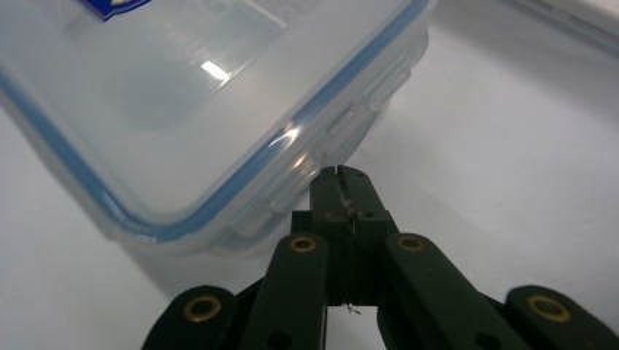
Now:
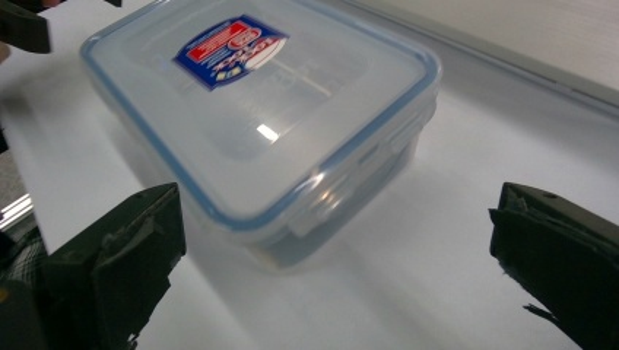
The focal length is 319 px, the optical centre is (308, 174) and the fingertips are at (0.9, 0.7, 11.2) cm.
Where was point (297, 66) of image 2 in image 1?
out of view
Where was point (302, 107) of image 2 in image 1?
[249, 43]
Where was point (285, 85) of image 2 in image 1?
[218, 12]
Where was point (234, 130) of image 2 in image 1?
[149, 81]
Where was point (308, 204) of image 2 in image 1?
[262, 191]
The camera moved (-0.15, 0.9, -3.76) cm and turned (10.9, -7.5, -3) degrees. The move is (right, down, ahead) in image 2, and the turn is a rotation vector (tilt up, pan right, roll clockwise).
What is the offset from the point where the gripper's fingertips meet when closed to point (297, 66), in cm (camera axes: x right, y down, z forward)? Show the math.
Match in image 1: out of view, so can't triangulate
Estimated depth ≈ 15.5 cm
Right of the camera = (x - centre x) × depth / focal length = (297 - 308) × 15.5 / 319 = -0.5 cm
Down from the camera = (y - centre y) × depth / focal length = (66 - 174) × 15.5 / 319 = -5.2 cm
Offset = (right, down, depth) - fingertips = (-0.5, -5.2, 15.5) - (0.9, 0.7, 11.2) = (-1.4, -5.9, 4.3) cm
If I closed now, would that point be between the fingertips? no
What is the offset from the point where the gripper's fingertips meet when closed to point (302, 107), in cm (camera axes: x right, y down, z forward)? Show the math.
Match in image 1: (249, 43)
Lens distortion: small
With the camera's turn undone = (249, 43) rotated by (-10.9, 7.5, 3) degrees = (298, 109)
Parallax in x = 298 - 302 = -4 px, too small to triangulate
Estimated depth ≈ 14.1 cm
Right of the camera = (x - centre x) × depth / focal length = (302 - 308) × 14.1 / 319 = -0.3 cm
Down from the camera = (y - centre y) × depth / focal length = (107 - 174) × 14.1 / 319 = -3.0 cm
Offset = (right, down, depth) - fingertips = (-0.3, -3.0, 14.1) - (0.9, 0.7, 11.2) = (-1.2, -3.7, 2.9) cm
If I closed now, would that point be between the fingertips? no
